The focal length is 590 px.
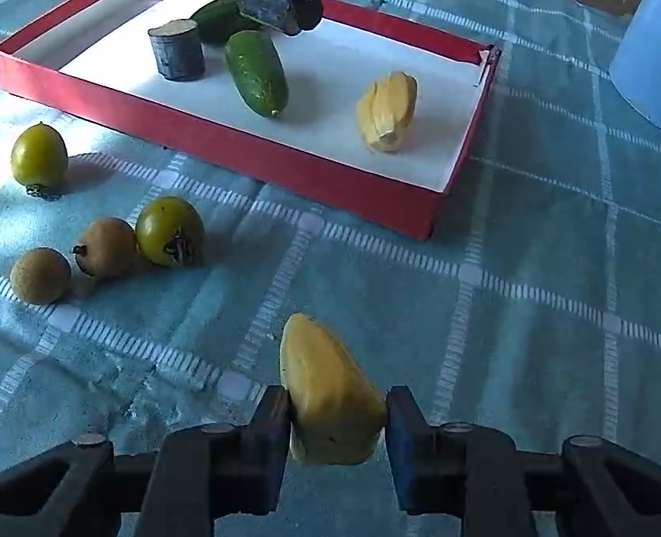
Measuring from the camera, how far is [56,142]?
29.9 cm

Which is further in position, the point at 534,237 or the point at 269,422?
the point at 534,237

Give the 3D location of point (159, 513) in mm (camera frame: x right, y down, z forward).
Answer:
(-22, 32, 69)

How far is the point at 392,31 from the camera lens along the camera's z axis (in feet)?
1.411

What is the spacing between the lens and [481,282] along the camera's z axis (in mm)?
309

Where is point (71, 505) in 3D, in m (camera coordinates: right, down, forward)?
(-0.034, 0.031, 0.068)

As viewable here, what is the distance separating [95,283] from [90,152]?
102 millimetres

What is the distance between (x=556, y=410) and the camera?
0.265 metres

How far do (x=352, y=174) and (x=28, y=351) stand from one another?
18.2 cm

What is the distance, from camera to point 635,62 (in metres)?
0.465

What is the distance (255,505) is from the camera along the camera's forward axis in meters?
0.092

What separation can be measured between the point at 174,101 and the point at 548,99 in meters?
0.296

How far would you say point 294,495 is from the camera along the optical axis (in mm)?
223

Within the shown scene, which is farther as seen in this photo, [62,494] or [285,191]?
[285,191]

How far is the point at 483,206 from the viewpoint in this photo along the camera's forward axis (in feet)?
1.143

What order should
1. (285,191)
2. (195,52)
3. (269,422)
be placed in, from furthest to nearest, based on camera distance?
1. (195,52)
2. (285,191)
3. (269,422)

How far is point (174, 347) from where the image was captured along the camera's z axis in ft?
0.849

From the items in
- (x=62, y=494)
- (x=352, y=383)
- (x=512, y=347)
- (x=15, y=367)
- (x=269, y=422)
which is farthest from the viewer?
(x=512, y=347)

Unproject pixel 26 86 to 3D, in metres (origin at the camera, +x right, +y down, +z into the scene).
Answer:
(-0.204, -0.121, 0.344)

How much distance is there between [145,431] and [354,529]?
94 millimetres

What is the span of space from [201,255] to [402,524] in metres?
0.162

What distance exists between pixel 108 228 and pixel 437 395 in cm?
17.3

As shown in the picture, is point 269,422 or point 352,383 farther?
point 352,383
